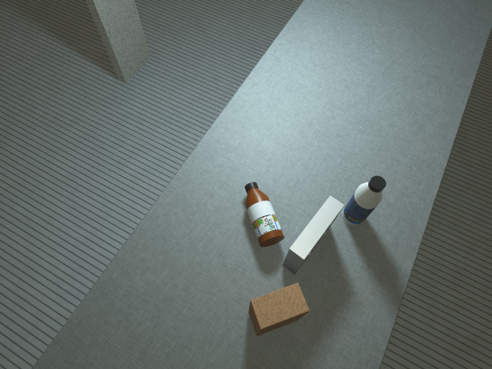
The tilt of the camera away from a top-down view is 27 deg.
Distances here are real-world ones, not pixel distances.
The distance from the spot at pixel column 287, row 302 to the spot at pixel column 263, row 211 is 224 mm.
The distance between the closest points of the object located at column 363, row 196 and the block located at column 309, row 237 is 37 mm.
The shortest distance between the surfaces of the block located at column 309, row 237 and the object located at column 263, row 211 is 30 mm.
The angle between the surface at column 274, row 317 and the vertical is 90 deg.
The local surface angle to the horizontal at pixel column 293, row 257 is 90 deg.
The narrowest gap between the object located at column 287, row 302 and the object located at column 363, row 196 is 220 mm.
